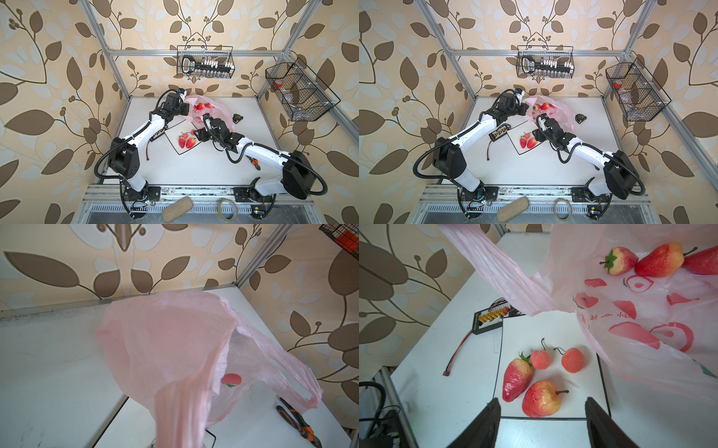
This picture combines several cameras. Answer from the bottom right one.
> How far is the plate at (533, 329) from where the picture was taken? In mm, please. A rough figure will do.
310
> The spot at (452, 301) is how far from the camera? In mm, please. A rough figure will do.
499
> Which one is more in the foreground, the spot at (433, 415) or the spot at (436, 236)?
spot at (433, 415)
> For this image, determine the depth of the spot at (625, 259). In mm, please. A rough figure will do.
271
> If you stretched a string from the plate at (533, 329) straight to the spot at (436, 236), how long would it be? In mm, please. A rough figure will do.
520
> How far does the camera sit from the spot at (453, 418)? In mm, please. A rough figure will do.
290
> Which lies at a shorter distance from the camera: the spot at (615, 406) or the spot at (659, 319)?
spot at (615, 406)
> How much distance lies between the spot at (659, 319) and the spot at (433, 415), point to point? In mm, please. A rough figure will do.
537
